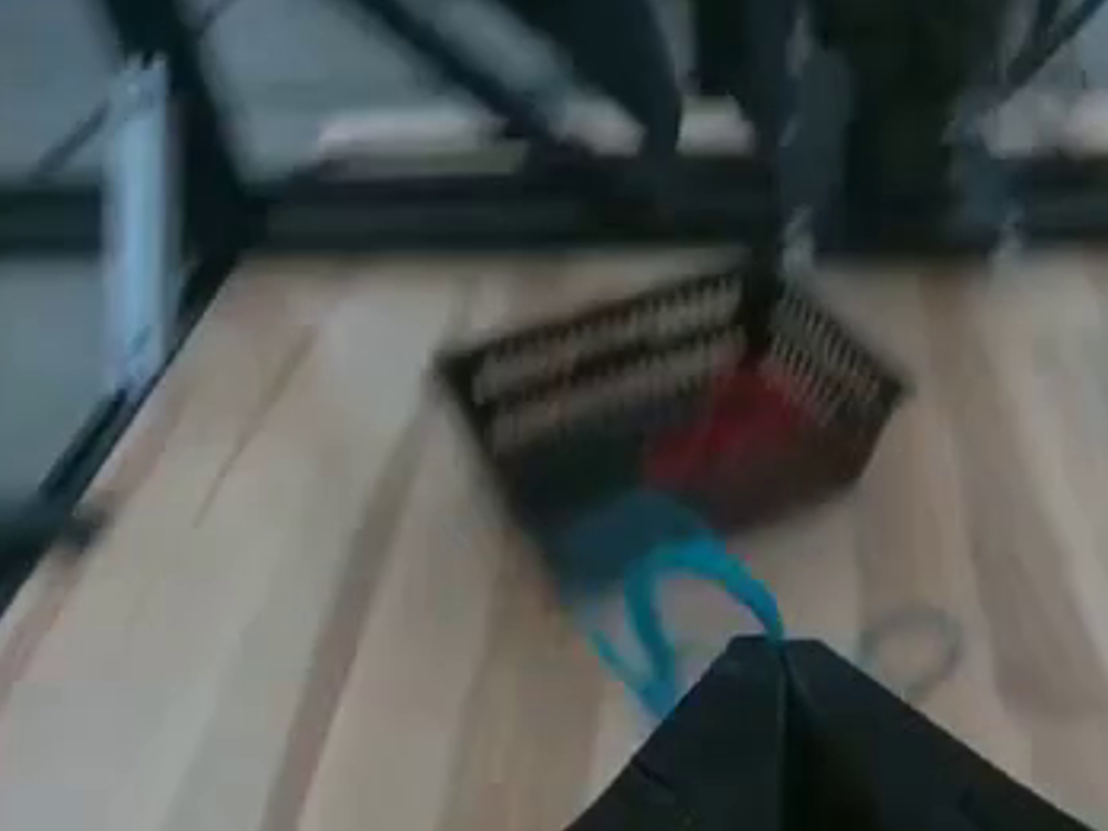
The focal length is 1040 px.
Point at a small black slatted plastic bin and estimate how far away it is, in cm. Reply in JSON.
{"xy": [692, 396], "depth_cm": 45.3}
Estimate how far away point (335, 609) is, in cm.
38.1
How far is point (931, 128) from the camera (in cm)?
50.7
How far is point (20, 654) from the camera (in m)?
0.37
